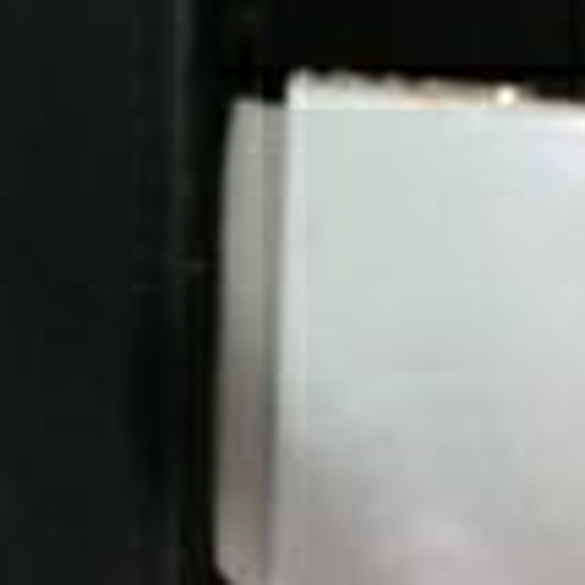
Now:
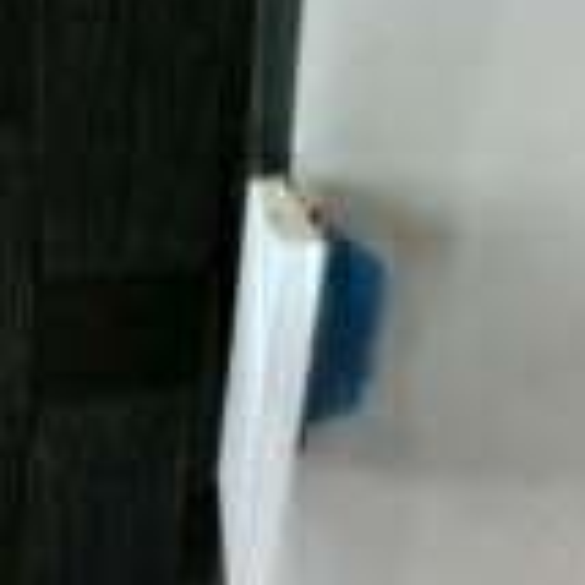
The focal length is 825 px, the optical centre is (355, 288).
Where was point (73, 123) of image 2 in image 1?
out of view
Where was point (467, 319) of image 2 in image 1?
out of view
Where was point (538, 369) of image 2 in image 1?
out of view
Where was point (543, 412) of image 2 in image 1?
out of view
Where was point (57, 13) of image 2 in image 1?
out of view
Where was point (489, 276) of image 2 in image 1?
out of view
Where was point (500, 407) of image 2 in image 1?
out of view
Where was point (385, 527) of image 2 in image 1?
out of view
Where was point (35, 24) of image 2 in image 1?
out of view
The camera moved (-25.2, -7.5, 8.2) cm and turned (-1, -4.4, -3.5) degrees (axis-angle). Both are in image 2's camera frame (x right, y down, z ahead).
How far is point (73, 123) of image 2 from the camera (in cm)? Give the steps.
Same point in image 1: out of view, so can't triangulate
Depth ≈ 15.4 cm
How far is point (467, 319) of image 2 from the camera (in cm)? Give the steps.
Same point in image 1: out of view, so can't triangulate
Depth ≈ 12.5 cm
